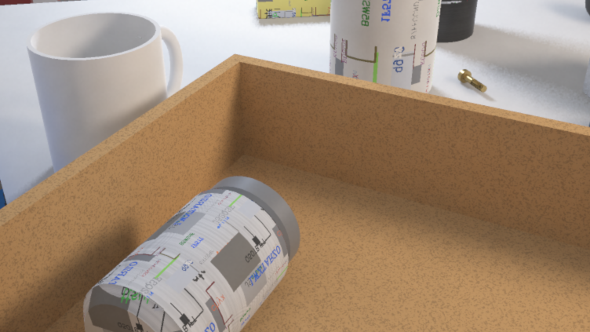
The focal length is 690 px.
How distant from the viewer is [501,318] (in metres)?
0.356

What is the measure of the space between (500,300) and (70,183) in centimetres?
23.1

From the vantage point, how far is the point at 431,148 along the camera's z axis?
419mm

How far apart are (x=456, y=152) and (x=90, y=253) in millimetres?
218

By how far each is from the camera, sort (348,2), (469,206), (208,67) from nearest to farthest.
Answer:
(469,206)
(348,2)
(208,67)

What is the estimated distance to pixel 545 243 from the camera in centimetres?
40.7

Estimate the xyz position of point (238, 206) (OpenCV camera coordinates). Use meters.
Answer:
(-0.027, 0.020, 0.334)

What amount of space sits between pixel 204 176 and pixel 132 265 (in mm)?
159

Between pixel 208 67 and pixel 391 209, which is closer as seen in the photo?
pixel 391 209

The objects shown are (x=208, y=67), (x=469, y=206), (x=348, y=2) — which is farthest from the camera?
(x=208, y=67)

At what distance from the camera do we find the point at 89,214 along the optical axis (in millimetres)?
355

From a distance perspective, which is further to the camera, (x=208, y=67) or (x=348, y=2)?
(x=208, y=67)

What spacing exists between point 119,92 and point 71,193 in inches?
3.89

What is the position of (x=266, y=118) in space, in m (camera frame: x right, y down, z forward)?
(-0.020, -0.032, 0.469)

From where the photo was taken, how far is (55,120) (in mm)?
430

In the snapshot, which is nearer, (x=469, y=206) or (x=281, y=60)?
(x=469, y=206)

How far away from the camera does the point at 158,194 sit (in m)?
0.409

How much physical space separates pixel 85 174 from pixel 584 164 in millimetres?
267

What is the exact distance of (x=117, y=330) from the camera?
291mm

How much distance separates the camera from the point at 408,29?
52.1 cm

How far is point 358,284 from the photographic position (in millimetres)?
377

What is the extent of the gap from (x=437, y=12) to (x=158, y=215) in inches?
10.74

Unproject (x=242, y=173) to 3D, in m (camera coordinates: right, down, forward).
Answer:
(-0.036, 0.005, 0.473)
